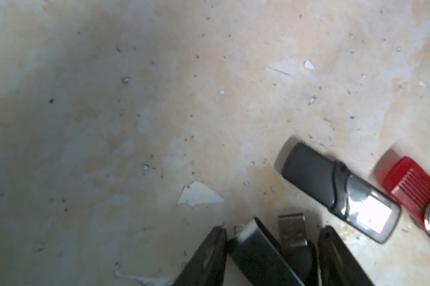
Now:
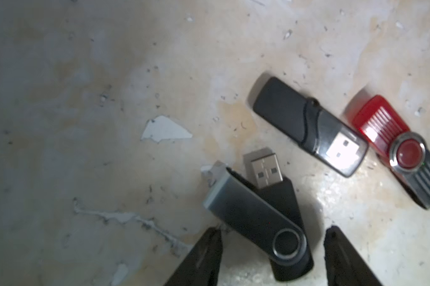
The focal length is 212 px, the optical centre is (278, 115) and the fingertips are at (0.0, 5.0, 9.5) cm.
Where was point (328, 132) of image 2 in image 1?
[358, 197]
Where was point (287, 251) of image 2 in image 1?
out of view
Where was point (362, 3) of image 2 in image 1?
[382, 66]
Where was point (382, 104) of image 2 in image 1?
[412, 167]
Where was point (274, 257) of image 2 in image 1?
out of view
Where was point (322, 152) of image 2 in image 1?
[352, 217]
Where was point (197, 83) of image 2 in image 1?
[228, 150]
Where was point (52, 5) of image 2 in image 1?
[108, 88]
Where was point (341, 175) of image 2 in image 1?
[375, 241]
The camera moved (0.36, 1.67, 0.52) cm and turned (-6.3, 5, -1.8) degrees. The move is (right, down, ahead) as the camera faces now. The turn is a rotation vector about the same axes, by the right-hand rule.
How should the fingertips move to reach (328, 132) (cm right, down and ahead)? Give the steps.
In image 1: (358, 197)
Lens distortion: small, but non-square pixels can throw off triangulation
Depth by eye ≈ 9.2 cm
Right of the camera = (x − centre x) × depth ÷ focal length = (328 − 278) × 9.2 ÷ 212 = 2.2 cm
Down from the camera = (y − centre y) × depth ÷ focal length = (132 − 115) × 9.2 ÷ 212 = 0.7 cm
From the fingertips = (right, down, depth) − fingertips = (2.2, 0.7, 9.2) − (0.0, 5.0, 9.5) = (2.2, -4.3, -0.3) cm
Between the fingers? no
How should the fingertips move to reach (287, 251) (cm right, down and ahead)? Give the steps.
In image 1: out of view, so can't triangulate
Depth by eye ≈ 8.8 cm
Right of the camera ≈ 0.4 cm
Down from the camera ≈ 5.3 cm
From the fingertips = (right, down, depth) − fingertips = (0.4, 5.3, 8.8) − (0.0, 5.0, 9.5) = (0.4, 0.3, -0.7) cm
Between the fingers? yes
